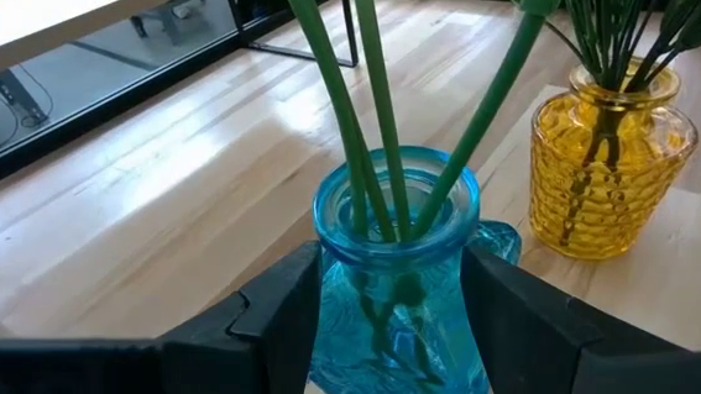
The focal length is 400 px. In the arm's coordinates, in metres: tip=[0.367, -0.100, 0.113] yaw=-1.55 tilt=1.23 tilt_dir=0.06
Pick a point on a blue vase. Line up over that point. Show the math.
Blue vase: at (396, 357)
Going straight down, the gripper lands at: (398, 264)
Gap right in the picture ≈ -0.003 m
Gap up in the picture ≈ -0.013 m
Picture right, in the arm's axes = (cos(yaw), sin(yaw)) = (cos(-1.55), sin(-1.55)) = (0.021, -1.000)
Picture up, in the arm's axes = (-sin(yaw), cos(yaw)) = (1.000, 0.021)
Move = gap right * picture right + gap up * picture up = -0.003 * (0.021, -1.000) + (-0.013) * (1.000, 0.021) = (-0.013, 0.003) m
Target = tip + move = (0.367, -0.100) + (-0.013, 0.003) = (0.354, -0.097) m
Distance to move = sqrt((-0.013)^2 + 0.003^2) = 0.013 m
Lined up before moving (within 0.02 m)? 0.013 < 0.02, so yes
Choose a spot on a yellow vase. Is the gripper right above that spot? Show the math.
Yellow vase: at (615, 141)
Going straight down, the gripper lands at: (398, 264)
Gap right in the picture ≈ 0.107 m
Gap up in the picture ≈ 0.088 m
Picture right, in the arm's axes = (cos(yaw), sin(yaw)) = (cos(-1.55), sin(-1.55)) = (0.021, -1.000)
Picture up, in the arm's axes = (-sin(yaw), cos(yaw)) = (1.000, 0.021)
Move = gap right * picture right + gap up * picture up = 0.107 * (0.021, -1.000) + 0.088 * (1.000, 0.021) = (0.090, -0.105) m
Target = tip + move = (0.367, -0.100) + (0.090, -0.105) = (0.457, -0.205) m
Distance to move = sqrt(0.090^2 + (-0.105)^2) = 0.138 m
Lined up (within 0.02 m)? 0.138 >= 0.02, so no
